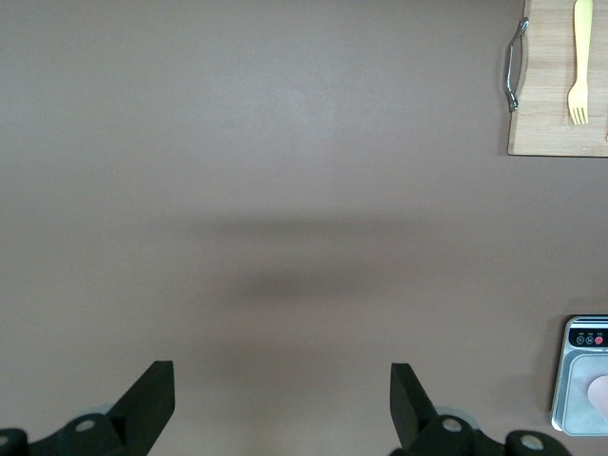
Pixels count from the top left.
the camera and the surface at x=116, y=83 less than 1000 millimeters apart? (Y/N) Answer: Y
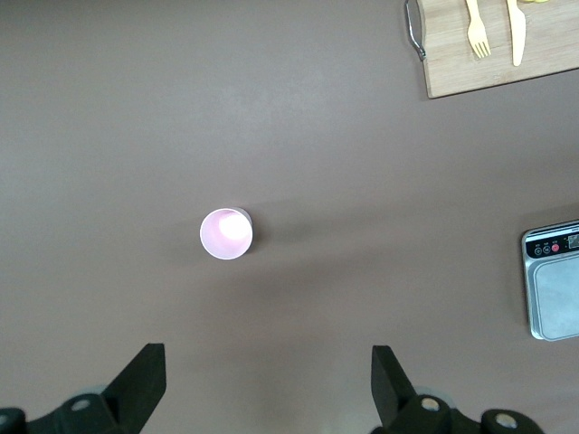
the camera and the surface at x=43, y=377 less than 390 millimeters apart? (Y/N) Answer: N
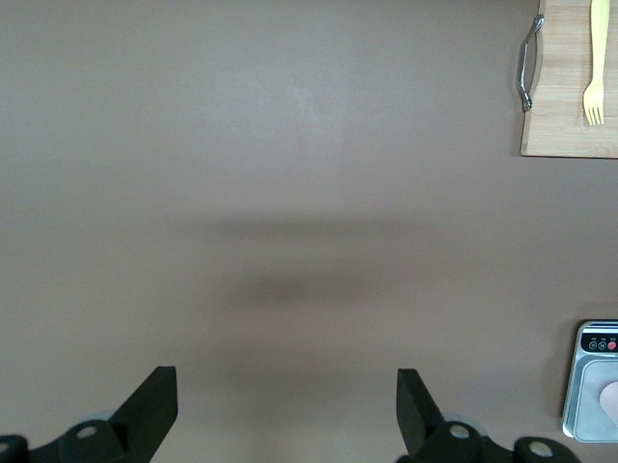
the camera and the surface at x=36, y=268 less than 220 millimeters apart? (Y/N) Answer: N
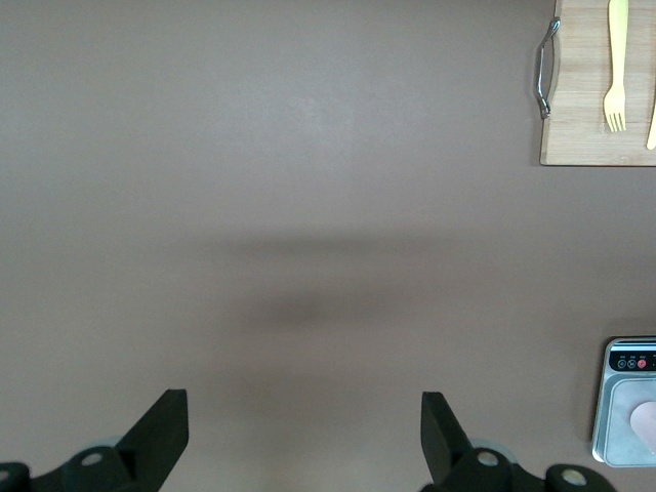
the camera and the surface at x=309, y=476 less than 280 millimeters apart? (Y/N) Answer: N
